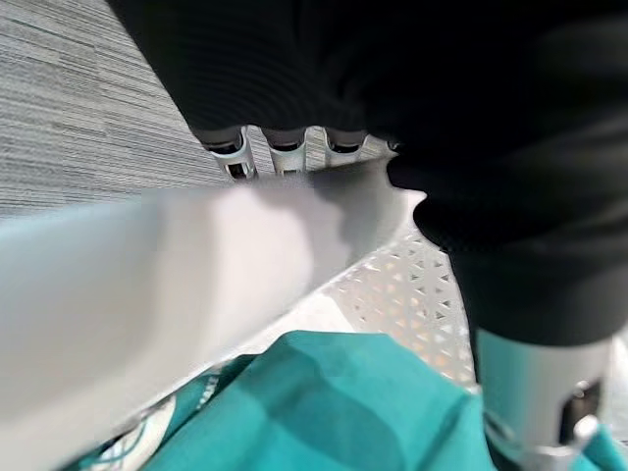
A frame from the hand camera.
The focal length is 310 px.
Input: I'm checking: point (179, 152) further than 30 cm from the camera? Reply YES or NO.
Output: YES
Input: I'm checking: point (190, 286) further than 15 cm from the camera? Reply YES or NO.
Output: NO
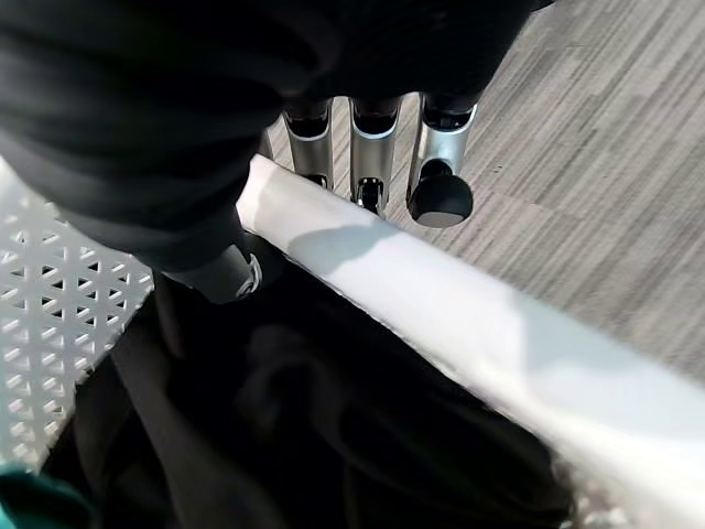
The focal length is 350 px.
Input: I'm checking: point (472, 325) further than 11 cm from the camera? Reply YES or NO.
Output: NO
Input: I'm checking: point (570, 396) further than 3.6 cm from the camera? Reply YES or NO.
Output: YES
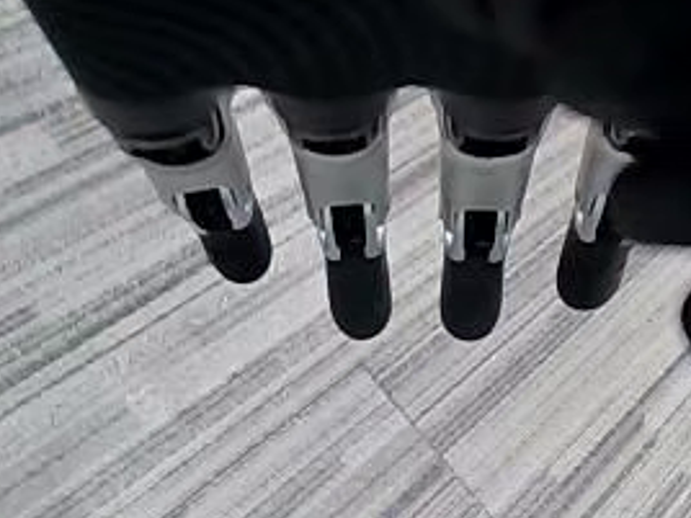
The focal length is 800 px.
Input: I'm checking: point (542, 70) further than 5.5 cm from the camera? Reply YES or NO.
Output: YES
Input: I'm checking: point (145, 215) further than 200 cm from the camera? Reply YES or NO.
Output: NO
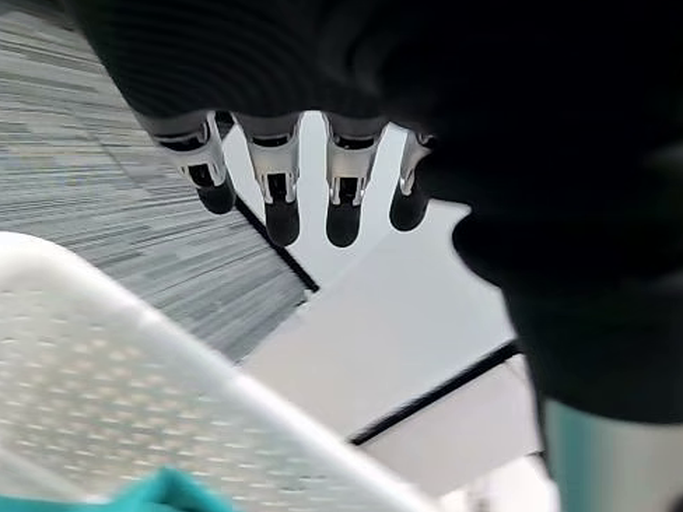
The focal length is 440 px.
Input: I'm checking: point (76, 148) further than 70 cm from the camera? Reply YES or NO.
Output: YES
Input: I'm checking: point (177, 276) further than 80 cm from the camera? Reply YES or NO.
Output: YES
